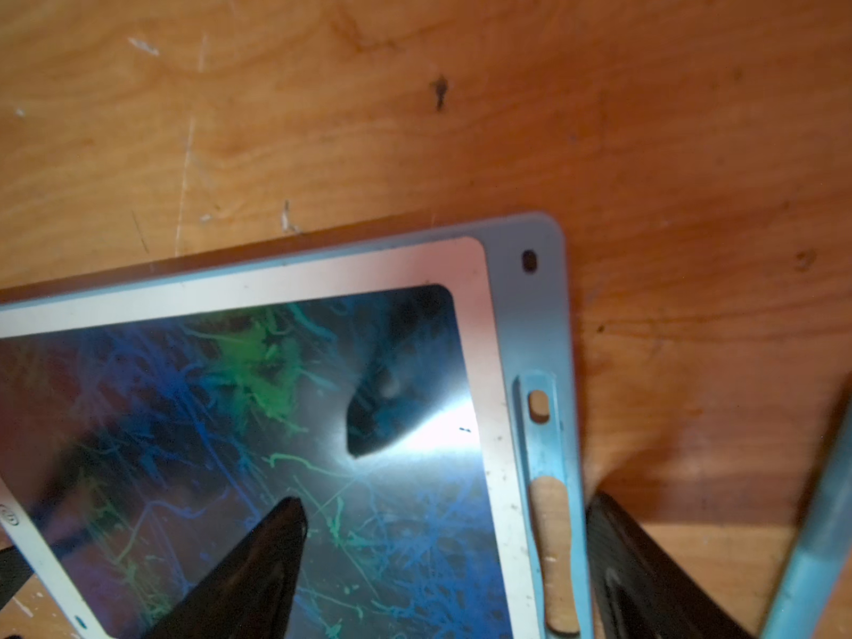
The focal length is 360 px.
What direction, left or right, puts the gripper in line with the pale blue stylus?
Answer:
right
